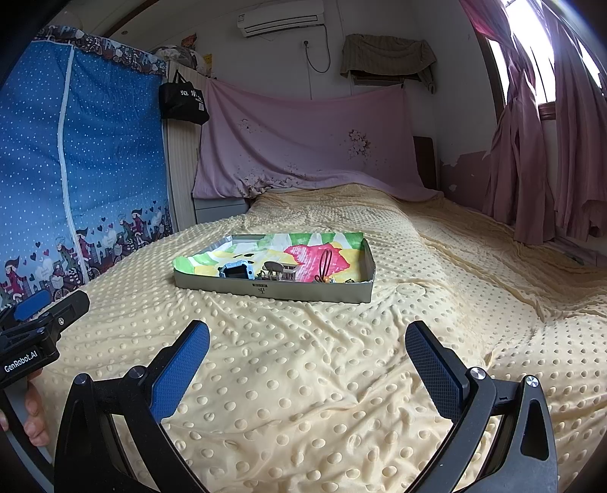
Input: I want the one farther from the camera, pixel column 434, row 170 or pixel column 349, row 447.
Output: Pixel column 434, row 170
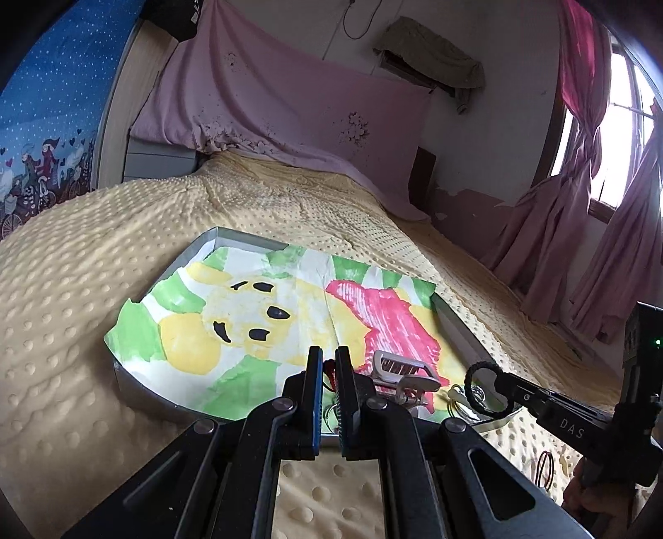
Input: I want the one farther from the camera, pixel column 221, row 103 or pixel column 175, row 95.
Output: Pixel column 221, row 103
